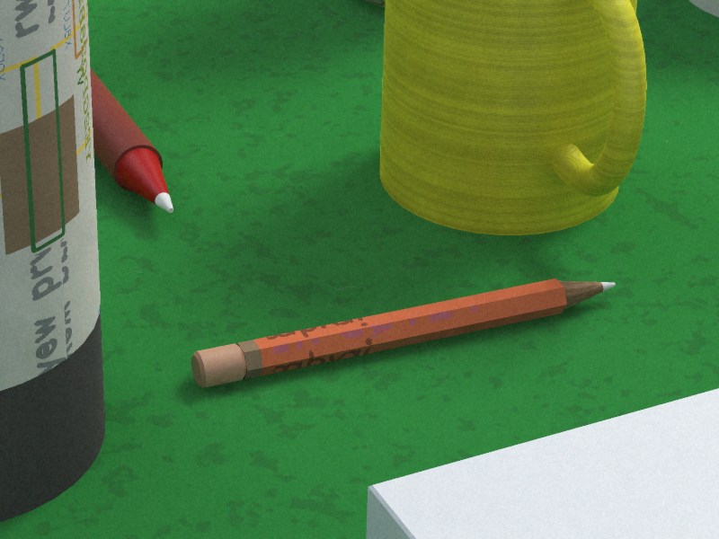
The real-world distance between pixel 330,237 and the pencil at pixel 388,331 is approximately 69 millimeters.
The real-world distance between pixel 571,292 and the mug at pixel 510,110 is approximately 62 millimeters.
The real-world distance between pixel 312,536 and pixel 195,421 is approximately 60 millimeters.
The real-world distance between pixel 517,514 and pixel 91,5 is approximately 377 millimeters.
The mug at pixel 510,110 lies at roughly 668 millimeters from the camera.
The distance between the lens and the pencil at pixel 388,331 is 627 millimeters.
